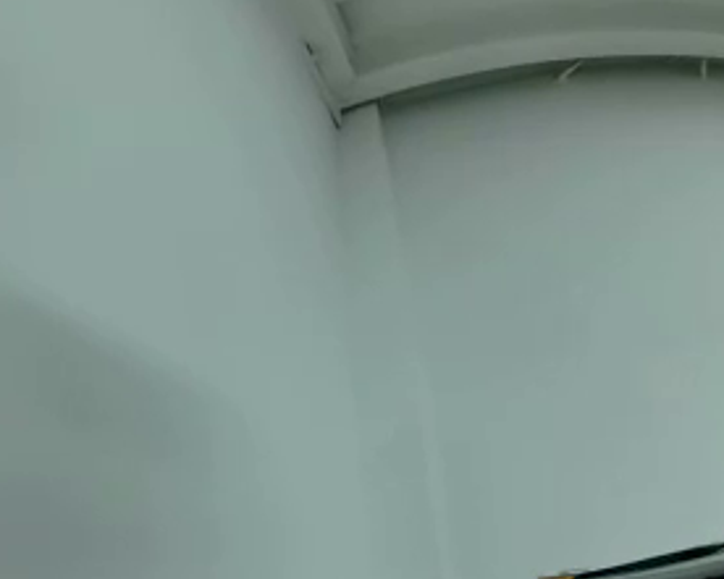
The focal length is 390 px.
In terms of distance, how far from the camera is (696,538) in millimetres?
517

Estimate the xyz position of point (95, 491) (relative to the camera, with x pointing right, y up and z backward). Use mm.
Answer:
(-199, -130, -233)

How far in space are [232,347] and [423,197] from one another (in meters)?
0.870

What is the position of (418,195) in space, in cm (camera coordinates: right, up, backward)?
(16.1, 28.1, -121.6)

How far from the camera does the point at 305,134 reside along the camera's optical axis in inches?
42.31

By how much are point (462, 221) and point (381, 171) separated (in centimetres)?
32.4

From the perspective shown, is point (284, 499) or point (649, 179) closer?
point (284, 499)

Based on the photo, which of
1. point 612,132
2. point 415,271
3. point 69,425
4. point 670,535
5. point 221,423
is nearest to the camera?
point 69,425

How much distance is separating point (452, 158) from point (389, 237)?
38.4cm

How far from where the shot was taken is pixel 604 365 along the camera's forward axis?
2.562 ft

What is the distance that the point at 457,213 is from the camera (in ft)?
3.725

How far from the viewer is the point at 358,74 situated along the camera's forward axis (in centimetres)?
146.0

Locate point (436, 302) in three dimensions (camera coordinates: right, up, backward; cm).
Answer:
(18.1, -2.8, -97.8)

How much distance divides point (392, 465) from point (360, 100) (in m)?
1.329

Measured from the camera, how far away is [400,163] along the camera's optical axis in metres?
1.325

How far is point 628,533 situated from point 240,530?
2.359 feet

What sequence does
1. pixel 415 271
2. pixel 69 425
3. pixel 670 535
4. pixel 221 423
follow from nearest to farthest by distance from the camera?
pixel 69 425, pixel 221 423, pixel 670 535, pixel 415 271

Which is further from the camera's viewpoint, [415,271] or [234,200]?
[415,271]

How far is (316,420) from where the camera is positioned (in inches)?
24.56

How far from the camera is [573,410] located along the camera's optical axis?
0.740 m

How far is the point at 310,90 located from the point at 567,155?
0.793 metres

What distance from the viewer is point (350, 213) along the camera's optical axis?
118.9 cm

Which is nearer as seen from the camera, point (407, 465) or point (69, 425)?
point (69, 425)
